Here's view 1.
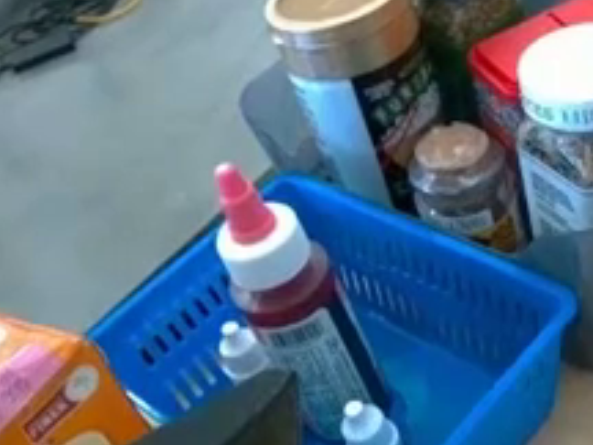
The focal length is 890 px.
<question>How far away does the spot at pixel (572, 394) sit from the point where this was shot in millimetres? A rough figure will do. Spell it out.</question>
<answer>three hundred seventeen millimetres</answer>
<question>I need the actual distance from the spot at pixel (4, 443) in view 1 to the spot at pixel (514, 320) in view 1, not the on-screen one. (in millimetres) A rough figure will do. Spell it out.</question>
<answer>one hundred sixty-six millimetres</answer>
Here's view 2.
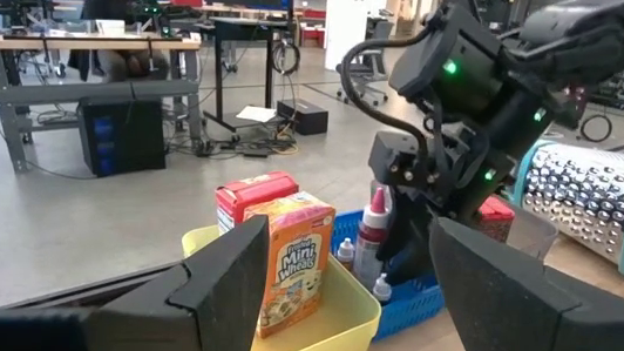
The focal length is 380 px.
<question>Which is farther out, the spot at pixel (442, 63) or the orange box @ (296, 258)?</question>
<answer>the orange box @ (296, 258)</answer>
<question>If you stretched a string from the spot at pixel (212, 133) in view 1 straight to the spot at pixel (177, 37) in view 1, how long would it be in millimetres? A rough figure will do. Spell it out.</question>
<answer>five hundred forty-two millimetres</answer>
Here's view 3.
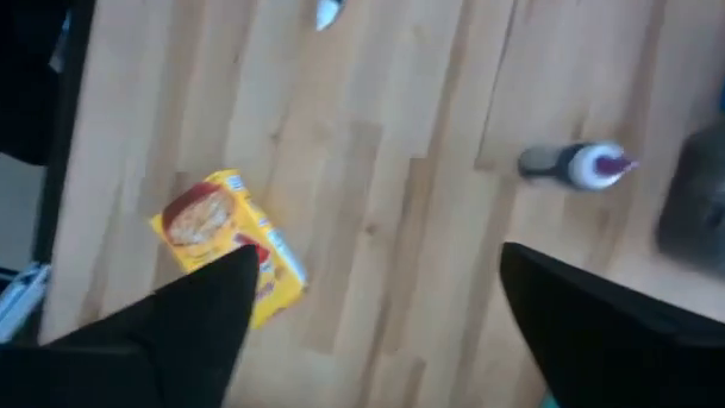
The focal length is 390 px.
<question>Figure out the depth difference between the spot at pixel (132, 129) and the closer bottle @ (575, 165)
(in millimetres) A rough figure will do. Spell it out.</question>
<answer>eighty-one millimetres</answer>
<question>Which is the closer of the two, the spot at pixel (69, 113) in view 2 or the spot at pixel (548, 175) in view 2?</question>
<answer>the spot at pixel (548, 175) in view 2</answer>
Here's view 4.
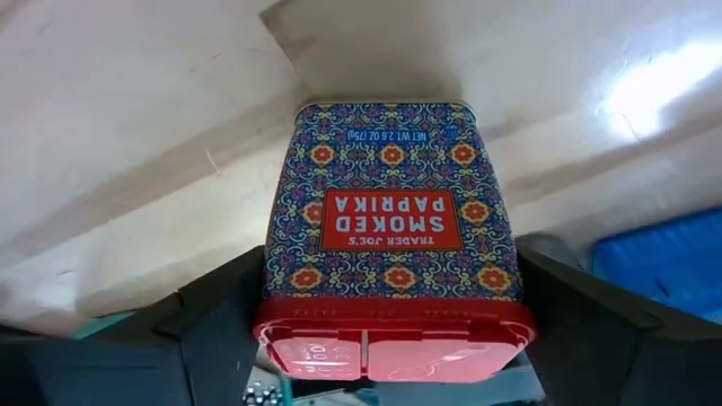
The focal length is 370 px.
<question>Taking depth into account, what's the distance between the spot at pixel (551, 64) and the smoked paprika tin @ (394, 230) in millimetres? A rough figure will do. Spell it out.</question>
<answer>seventy-eight millimetres</answer>
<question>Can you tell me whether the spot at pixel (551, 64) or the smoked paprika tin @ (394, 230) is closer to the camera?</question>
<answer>the smoked paprika tin @ (394, 230)</answer>
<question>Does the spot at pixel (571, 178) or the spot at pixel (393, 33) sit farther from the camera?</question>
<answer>the spot at pixel (571, 178)</answer>
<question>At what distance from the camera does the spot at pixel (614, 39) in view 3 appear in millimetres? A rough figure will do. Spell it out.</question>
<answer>three hundred forty-one millimetres</answer>
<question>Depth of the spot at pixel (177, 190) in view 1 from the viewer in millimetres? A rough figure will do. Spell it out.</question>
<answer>two thousand forty-seven millimetres</answer>
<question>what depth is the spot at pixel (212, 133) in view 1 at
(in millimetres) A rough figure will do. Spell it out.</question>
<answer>two thousand one hundred seventy-two millimetres</answer>
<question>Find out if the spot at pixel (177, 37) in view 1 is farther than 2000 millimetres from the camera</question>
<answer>yes</answer>
